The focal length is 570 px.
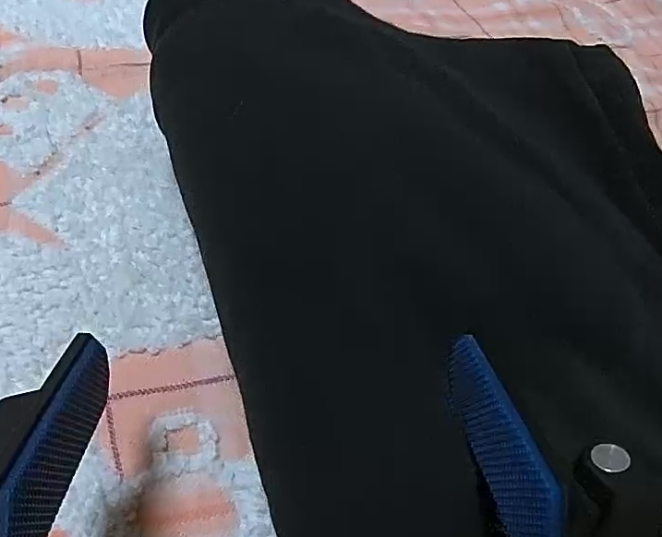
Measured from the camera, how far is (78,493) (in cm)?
13.1

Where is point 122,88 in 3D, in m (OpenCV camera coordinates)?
(-0.088, -0.076, 0.220)

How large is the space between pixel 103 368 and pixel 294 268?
0.066m

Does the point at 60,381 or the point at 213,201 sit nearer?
the point at 60,381

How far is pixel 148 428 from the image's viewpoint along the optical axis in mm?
147

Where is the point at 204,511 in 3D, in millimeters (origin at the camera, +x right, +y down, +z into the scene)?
(-32, 65, 138)

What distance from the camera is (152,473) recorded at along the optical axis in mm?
140

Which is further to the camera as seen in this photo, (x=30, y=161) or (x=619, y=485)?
(x=30, y=161)

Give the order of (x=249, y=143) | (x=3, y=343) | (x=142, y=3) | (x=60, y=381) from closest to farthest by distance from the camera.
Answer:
(x=60, y=381)
(x=3, y=343)
(x=249, y=143)
(x=142, y=3)

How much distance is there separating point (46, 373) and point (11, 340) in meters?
0.016

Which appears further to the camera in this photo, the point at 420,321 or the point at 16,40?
the point at 16,40

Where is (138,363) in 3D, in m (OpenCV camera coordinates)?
(-0.055, 0.029, 0.157)

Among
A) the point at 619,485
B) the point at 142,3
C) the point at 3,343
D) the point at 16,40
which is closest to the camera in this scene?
the point at 619,485

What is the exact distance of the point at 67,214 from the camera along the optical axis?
0.178 metres

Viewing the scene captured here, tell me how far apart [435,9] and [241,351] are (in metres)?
0.262

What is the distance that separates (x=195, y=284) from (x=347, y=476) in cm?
7.8

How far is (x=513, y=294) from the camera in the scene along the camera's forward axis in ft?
0.549

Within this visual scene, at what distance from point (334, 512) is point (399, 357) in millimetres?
44

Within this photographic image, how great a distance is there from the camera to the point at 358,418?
5.59 inches

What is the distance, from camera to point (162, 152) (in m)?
0.205

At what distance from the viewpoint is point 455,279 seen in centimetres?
16.4

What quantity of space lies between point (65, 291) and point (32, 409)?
0.291 ft

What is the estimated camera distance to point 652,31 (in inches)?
15.97
